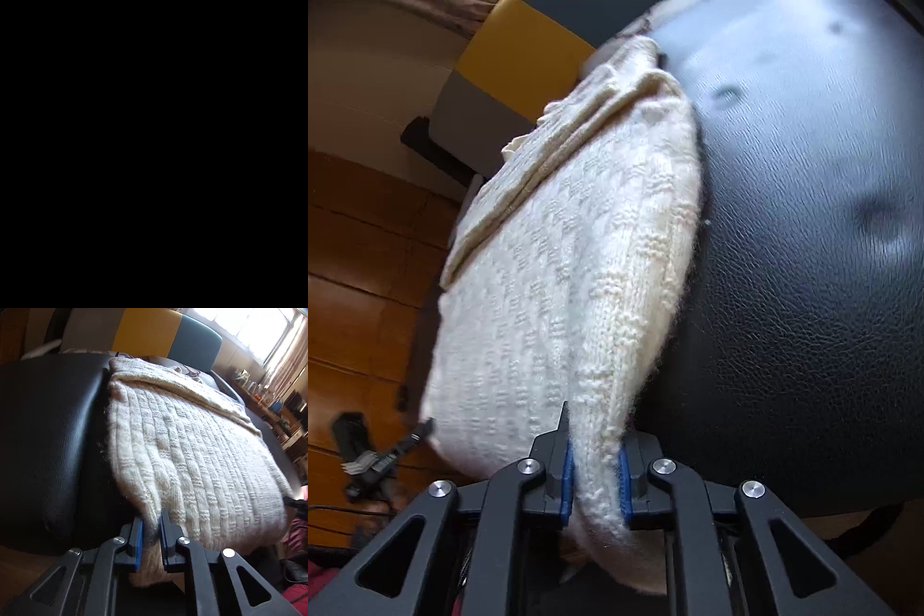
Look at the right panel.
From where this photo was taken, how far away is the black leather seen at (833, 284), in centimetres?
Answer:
The black leather seen at (833, 284) sits about 8.2 cm away.
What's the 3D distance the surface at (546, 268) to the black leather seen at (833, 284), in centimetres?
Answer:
About 17.0 cm, straight-line.
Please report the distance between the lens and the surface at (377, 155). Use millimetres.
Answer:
Roughly 1102 mm.
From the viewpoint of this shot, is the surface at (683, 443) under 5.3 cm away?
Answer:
nope
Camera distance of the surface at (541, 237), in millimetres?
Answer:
About 219 mm from the camera.
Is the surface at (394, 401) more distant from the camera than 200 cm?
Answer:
nope
